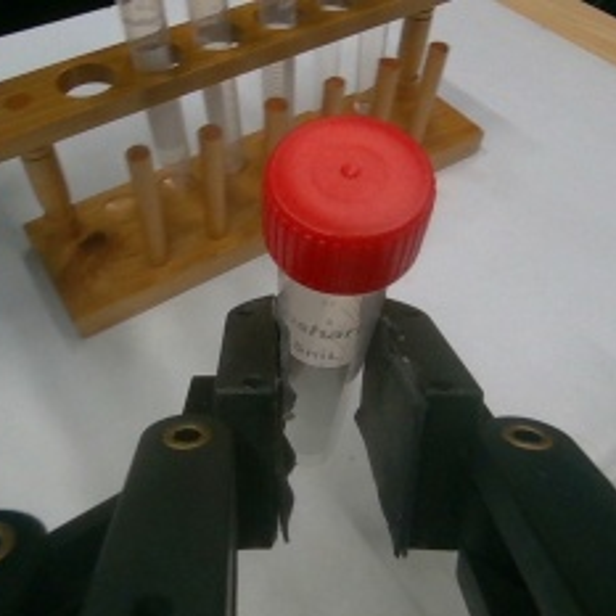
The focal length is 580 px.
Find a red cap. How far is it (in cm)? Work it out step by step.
Location: (350, 173)
Opposite edges: (348, 117), (348, 292)
Apparent span = 292 - 117 = 175 px
Physical span ≈ 1.8 cm
Depth = focal length × physical span / apparent span = 580 × 1.8 / 175 = 6.0 cm
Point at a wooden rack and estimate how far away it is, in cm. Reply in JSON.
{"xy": [136, 244], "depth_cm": 26.6}
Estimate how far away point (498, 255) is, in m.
0.282
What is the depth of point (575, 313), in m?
0.261
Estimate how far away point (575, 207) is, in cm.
30.2
